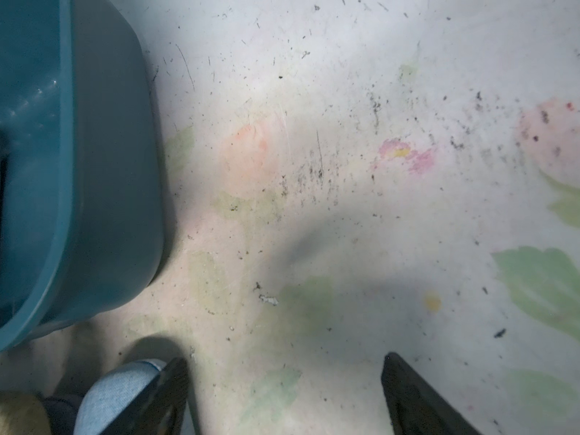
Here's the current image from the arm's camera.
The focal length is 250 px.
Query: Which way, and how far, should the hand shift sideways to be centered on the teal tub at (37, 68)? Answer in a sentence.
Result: My estimate is 0.228 m to the left.
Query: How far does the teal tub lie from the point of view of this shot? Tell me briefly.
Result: About 0.230 m from the camera.
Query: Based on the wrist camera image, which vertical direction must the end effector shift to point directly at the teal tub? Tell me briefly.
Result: Up, as the camera sees it.
